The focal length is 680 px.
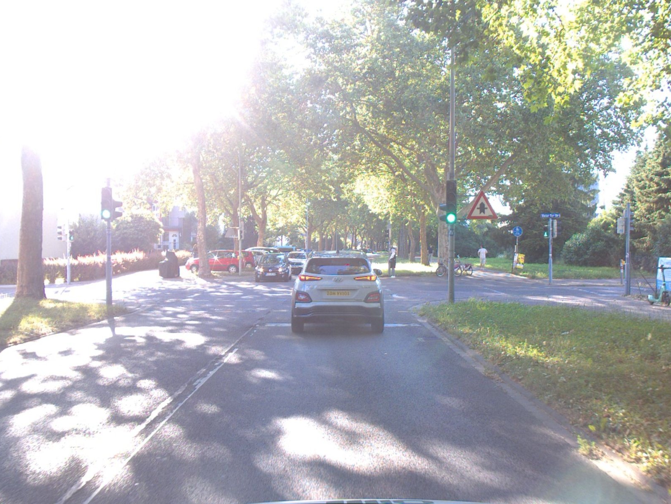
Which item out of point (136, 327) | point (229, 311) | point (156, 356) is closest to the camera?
point (156, 356)

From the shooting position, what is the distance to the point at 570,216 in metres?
71.3

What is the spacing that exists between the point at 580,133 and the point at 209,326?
28.5 meters

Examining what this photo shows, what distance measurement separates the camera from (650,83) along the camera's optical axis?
41.3ft

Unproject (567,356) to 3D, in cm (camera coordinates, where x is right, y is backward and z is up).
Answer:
(299, -869, -129)

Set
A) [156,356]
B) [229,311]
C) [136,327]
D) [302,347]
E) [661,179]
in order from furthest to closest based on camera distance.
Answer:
1. [661,179]
2. [229,311]
3. [136,327]
4. [302,347]
5. [156,356]

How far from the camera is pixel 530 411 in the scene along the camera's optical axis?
6.70m

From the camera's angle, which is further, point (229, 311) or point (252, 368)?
point (229, 311)

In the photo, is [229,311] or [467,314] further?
[229,311]

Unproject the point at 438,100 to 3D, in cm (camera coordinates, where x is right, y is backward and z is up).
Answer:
(480, -3152, 675)

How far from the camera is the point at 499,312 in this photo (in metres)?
14.7

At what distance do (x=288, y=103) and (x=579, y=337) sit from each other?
27376 mm

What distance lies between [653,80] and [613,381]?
10.6 meters

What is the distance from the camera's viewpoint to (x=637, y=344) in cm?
957

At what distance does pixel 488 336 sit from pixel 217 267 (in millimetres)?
35756

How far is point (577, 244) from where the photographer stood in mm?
59412

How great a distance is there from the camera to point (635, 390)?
673 cm

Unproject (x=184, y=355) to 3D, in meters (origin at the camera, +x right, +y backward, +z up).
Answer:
(-2.30, -10.34, -1.49)

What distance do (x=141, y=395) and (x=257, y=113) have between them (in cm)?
3475

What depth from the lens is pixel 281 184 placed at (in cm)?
5881

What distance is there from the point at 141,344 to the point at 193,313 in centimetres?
625

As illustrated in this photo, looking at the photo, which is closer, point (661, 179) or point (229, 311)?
point (229, 311)

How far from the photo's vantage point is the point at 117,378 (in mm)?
8403
